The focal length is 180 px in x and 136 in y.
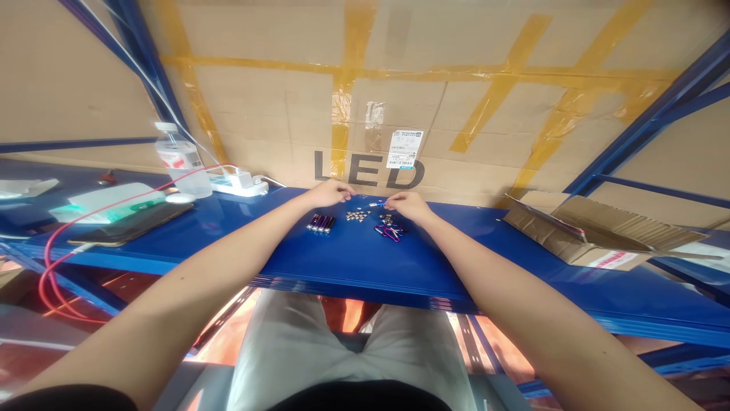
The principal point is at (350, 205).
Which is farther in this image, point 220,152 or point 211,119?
point 220,152

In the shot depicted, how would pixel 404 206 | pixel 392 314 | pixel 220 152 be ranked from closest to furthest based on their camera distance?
pixel 404 206 → pixel 392 314 → pixel 220 152

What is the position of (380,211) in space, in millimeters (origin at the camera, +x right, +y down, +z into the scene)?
(78, 20, 472)

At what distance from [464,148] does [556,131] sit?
0.191 meters

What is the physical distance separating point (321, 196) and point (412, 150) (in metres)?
0.314

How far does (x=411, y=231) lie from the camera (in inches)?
15.35

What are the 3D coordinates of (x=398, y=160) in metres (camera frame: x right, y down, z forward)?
(0.137, -0.173, 0.511)

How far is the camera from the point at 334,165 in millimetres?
548

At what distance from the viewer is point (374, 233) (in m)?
0.380

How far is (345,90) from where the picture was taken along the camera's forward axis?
0.414 meters

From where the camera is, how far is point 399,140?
1.558 ft

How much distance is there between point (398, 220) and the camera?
431 mm

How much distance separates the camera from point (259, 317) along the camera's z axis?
43.0 centimetres

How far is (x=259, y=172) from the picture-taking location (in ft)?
1.922

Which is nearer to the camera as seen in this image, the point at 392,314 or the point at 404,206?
the point at 404,206

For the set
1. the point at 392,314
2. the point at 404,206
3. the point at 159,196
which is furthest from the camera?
the point at 392,314

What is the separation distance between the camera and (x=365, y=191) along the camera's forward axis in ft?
1.932

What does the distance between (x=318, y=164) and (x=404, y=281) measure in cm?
46.4

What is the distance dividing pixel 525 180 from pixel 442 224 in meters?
0.410

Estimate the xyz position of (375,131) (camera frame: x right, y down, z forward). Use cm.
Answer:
(6.4, -25.8, 46.6)

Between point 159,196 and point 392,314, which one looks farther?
point 392,314

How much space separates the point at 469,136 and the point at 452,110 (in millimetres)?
94

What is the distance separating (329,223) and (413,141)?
356 mm
